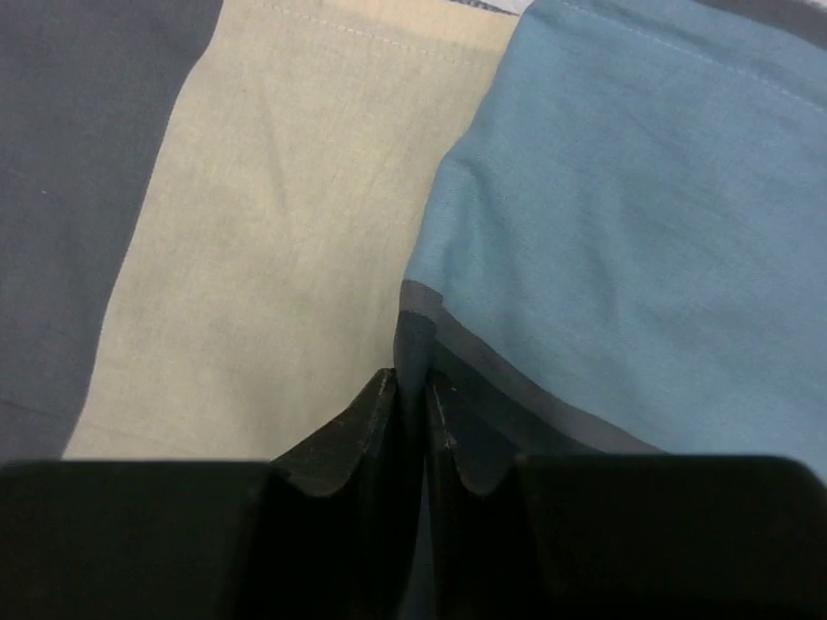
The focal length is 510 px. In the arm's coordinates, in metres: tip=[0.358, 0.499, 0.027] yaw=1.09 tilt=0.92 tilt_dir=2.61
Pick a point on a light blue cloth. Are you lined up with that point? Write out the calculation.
Light blue cloth: at (624, 235)
Where the gripper would land if lowered straight down: (409, 379)
Offset right in the picture ≈ 0.067 m
Offset up in the picture ≈ 0.043 m
Picture right, in the arm's axes = (cos(yaw), sin(yaw)) = (cos(1.09), sin(1.09)) = (0.462, 0.887)
Picture up, in the arm's axes = (-sin(yaw), cos(yaw)) = (-0.887, 0.462)
Move = offset right × picture right + offset up × picture up = 0.067 × (0.462, 0.887) + 0.043 × (-0.887, 0.462) = (-0.007, 0.079) m
Goal = tip + move = (0.358, 0.499) + (-0.007, 0.079) = (0.351, 0.578) m
Length of the move = √((-0.007)² + 0.079²) = 0.079 m
Lined up (within 0.02 m)? 0.079 ≥ 0.02, so no
